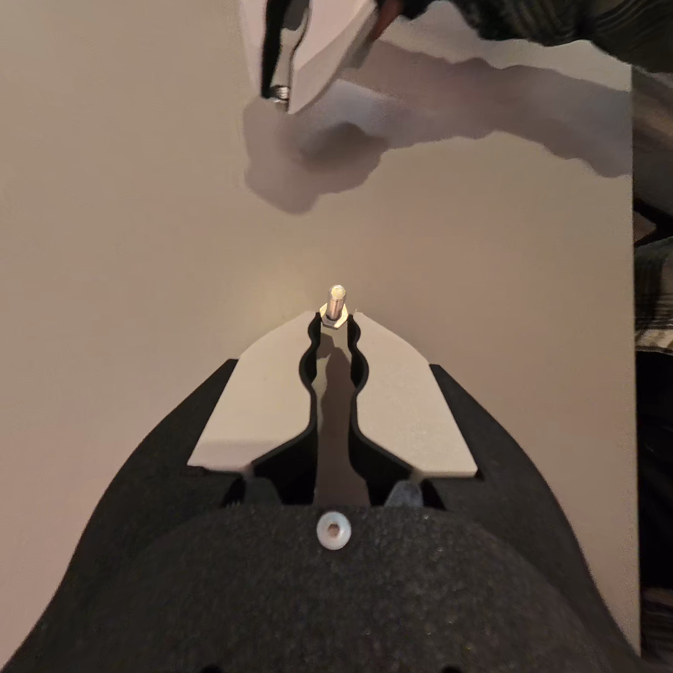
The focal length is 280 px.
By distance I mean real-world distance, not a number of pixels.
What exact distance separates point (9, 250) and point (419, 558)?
9.15 inches

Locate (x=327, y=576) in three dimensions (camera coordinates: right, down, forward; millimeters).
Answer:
(-1, 37, 44)

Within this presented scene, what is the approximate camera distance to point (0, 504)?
13.0 centimetres

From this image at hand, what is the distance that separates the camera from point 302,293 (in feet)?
0.59

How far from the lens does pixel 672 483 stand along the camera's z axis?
243 mm

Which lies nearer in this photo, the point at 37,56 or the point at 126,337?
the point at 126,337

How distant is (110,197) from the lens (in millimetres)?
169

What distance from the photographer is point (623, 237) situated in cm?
24.9

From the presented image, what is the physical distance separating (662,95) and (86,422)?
2816 mm

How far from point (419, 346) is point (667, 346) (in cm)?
27.4

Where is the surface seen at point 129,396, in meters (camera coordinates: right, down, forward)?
(-0.110, 0.032, 0.150)

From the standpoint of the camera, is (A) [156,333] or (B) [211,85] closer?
(A) [156,333]

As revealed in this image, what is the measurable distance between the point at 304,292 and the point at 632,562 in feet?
0.92

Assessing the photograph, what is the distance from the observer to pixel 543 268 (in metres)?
0.22

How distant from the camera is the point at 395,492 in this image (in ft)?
0.19

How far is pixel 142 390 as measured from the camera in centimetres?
15.2

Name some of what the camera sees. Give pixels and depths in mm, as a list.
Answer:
- steel bolt (335, 304): 123 mm
- beige table (145, 218): 170 mm
- nut (279, 93): 152 mm

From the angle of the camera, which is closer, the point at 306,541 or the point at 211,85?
the point at 306,541
